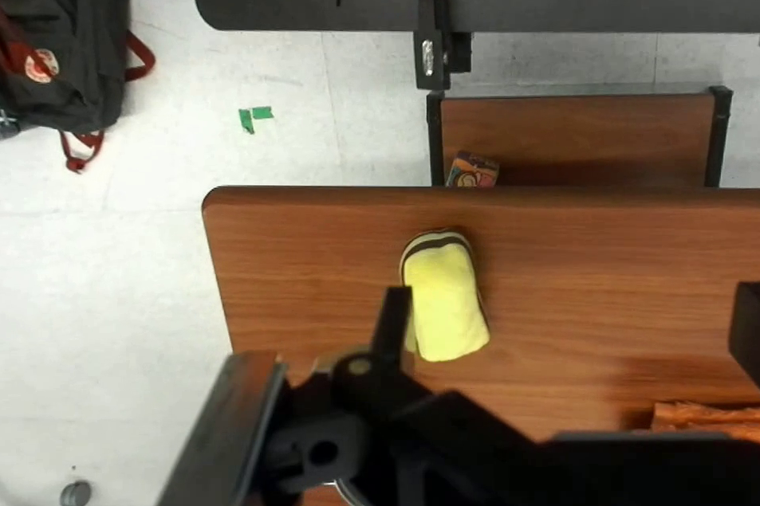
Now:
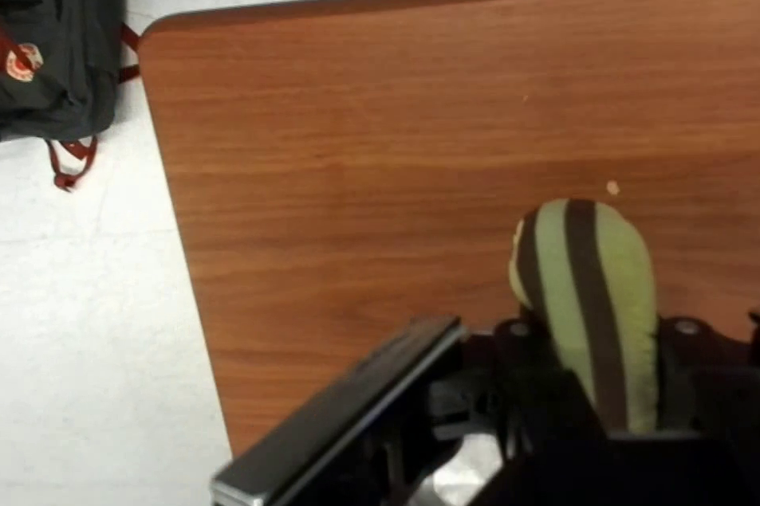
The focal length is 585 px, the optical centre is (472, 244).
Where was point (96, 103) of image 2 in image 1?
[106, 105]
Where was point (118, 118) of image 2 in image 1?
[124, 112]
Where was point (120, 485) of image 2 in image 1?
[126, 422]
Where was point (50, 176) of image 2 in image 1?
[62, 160]
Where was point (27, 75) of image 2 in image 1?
[44, 78]
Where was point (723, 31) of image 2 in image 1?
[521, 232]
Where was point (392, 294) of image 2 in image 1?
[347, 347]
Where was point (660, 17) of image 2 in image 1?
[489, 223]
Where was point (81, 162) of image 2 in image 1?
[90, 149]
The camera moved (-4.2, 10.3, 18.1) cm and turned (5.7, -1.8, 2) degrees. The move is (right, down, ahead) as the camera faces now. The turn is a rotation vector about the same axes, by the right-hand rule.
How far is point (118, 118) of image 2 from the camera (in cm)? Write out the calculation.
Same point in image 1: (124, 112)
Lens distortion: small
With the camera's turn undone = (124, 112) rotated by (-5.7, 1.8, -2) degrees = (151, 185)
Shift in y = 185 - 118 = 67 px
Pixels from centre = 185 - 244 = -59 px
Depth = (focal length × move down - pixels from centre × move ahead) / shift = (585 × 10.3 - (-59) × 18.1) / 67 = (6025.5 - (-1067.9)) / 67 = 7093.4 / 67 = 105.9 cm
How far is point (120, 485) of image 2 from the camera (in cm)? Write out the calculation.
Same point in image 1: (126, 422)
Lens distortion: small
With the camera's turn undone = (126, 422) rotated by (-5.7, 1.8, -2) degrees = (146, 496)
Shift in x = 146 - 120 = 26 px
Pixels from centre = 146 - 472 = -326 px
Depth = (focal length × move right - pixels from centre × move ahead) / shift = (585 × (-4.2) - (-326) × 18.1) / 26 = (-2457 - (-5900.6)) / 26 = 3443.6 / 26 = 132.4 cm
